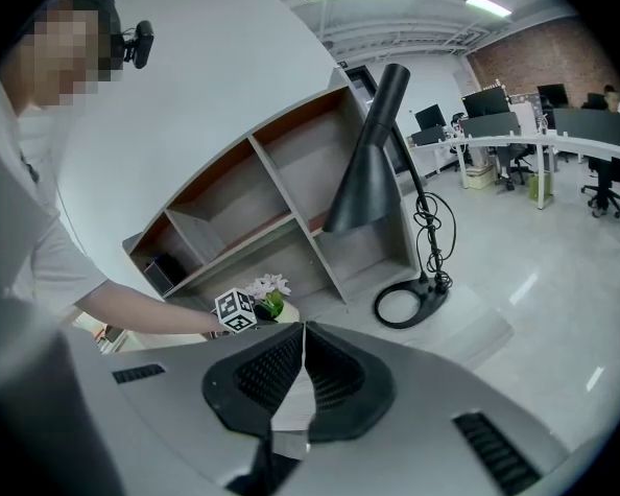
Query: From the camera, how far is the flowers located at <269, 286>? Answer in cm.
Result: 50.0 cm.
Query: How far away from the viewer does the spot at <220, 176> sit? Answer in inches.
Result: 17.1 in.
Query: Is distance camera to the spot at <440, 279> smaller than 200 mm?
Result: No.
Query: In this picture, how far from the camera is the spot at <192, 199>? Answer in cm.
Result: 44.6 cm.
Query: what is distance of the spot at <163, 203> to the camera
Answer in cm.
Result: 46.1 cm.
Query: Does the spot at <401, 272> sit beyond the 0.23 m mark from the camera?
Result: Yes.
